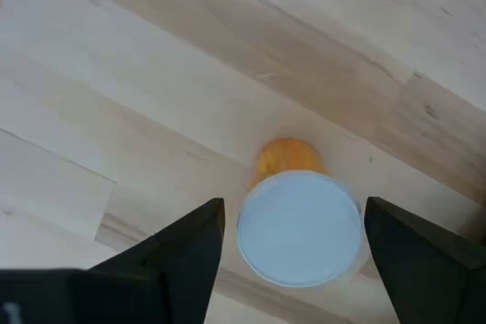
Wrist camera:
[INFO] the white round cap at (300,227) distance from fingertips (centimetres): 0.8
